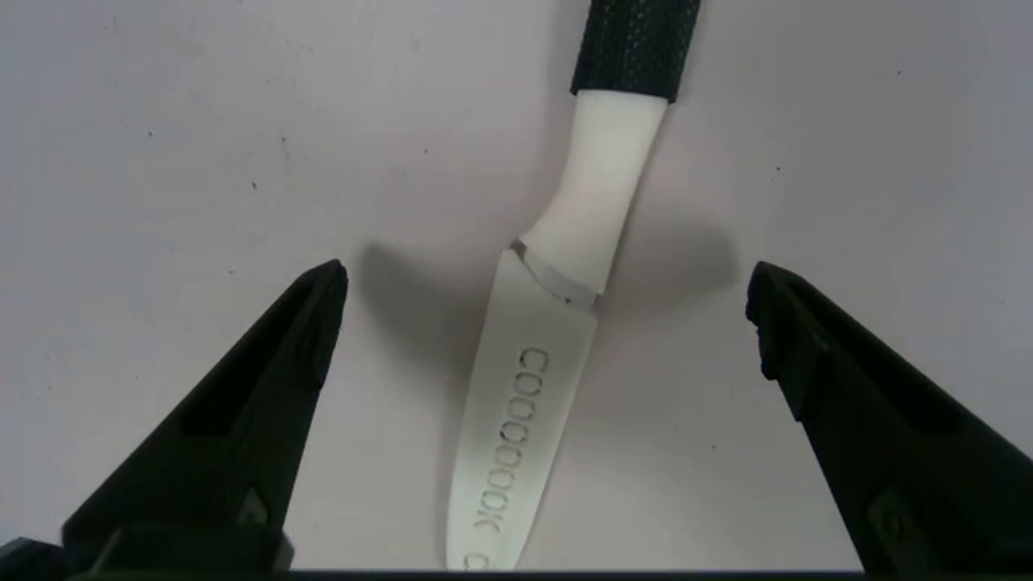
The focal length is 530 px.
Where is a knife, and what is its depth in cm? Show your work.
Location: (554, 265)
Edge pixels: (501, 260), (602, 294)
Size in the image = √((602 − 501)² + (294 − 260)²) = 107 px
True size ≈ 2.4 cm
Depth = focal length × true size / size in the image = 530 × 2.4 / 107 = 11.9 cm
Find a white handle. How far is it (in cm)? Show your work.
Location: (572, 239)
Edge pixels: (560, 271), (621, 92)
Size in the image = √((621 − 560)² + (271 − 92)²) = 189 px
True size ≈ 3.9 cm
Depth = focal length × true size / size in the image = 530 × 3.9 / 189 = 10.9 cm
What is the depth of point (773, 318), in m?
0.11
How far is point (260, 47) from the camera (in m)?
0.11
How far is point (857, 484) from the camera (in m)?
0.08
